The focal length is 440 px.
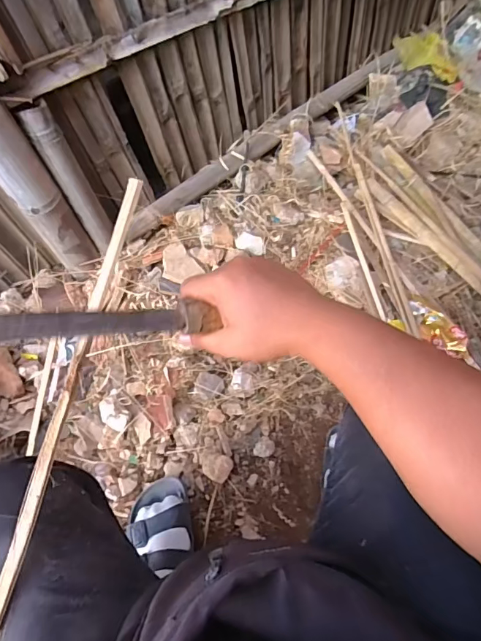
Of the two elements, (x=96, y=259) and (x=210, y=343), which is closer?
(x=210, y=343)

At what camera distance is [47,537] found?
0.385m

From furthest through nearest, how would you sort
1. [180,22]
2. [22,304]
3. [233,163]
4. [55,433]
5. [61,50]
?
[233,163] > [22,304] > [180,22] > [61,50] > [55,433]

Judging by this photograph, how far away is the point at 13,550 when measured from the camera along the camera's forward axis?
357 millimetres

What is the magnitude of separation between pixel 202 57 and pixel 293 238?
1.264 ft

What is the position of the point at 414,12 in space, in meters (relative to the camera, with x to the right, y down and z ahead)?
(0.455, -0.805, 1.155)

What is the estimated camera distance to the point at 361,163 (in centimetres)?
100.7

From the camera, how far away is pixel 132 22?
0.700 meters

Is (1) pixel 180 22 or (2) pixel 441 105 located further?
(2) pixel 441 105

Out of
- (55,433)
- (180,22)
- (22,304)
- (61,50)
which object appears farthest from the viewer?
(22,304)

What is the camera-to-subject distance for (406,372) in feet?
1.016

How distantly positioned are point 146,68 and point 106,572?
2.500 ft

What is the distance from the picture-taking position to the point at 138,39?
2.334ft

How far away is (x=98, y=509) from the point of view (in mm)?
445

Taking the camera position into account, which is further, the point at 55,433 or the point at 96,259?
the point at 96,259

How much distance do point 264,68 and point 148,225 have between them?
413 millimetres

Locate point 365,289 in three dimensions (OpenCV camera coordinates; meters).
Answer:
(0.242, -0.060, 0.860)

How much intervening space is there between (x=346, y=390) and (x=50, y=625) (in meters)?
0.299

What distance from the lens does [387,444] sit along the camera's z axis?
1.077 ft

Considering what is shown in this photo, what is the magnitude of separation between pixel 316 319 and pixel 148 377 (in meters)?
0.550

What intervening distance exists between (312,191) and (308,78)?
0.276 meters

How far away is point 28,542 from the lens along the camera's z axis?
14.39 inches

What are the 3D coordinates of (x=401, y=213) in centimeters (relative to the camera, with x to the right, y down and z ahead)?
(33.8, -22.4, 92.8)
